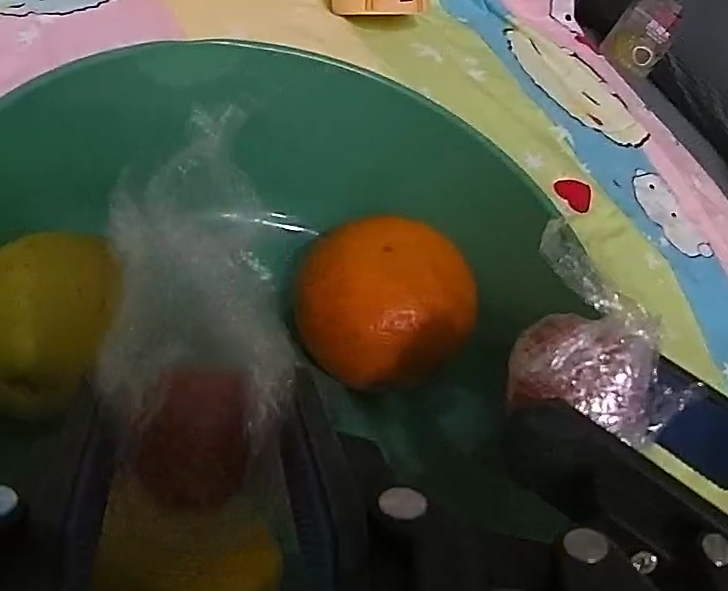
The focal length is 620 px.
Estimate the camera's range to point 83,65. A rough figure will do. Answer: 16 centimetres
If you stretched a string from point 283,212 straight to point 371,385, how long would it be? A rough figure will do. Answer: 8 centimetres
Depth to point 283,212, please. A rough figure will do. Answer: 24 centimetres
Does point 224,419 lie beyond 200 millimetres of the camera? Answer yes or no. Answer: no
